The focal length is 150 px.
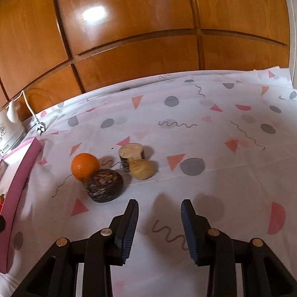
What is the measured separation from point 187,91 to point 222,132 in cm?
12.9

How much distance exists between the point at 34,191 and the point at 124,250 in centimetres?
22.8

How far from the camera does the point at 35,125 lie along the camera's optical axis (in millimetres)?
469

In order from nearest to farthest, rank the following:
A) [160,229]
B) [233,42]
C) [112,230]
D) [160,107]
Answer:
[112,230], [160,229], [160,107], [233,42]

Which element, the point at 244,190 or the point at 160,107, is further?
the point at 160,107

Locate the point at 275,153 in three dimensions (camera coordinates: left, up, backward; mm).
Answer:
(-179, -3, -158)

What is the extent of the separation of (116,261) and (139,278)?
0.065 meters

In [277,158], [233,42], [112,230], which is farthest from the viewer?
[233,42]

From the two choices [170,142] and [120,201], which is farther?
[170,142]

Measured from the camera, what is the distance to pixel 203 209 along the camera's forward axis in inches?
5.23

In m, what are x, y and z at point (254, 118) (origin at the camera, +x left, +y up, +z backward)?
(-0.195, 0.062, -0.229)

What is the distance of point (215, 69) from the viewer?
39.8 centimetres

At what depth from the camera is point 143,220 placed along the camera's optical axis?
138 mm

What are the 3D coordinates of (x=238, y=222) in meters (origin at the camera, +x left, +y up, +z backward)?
(-0.084, -0.068, -0.111)

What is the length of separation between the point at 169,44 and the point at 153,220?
0.441m

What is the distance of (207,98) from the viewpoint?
11.46 inches

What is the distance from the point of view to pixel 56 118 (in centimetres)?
43.0

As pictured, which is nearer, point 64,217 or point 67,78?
point 64,217

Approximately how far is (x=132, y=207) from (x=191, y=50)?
1.477ft

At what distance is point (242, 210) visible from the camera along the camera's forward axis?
11.9 cm

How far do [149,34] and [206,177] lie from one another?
1.351 feet

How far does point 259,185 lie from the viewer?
0.132m

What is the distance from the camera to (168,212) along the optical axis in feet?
0.459
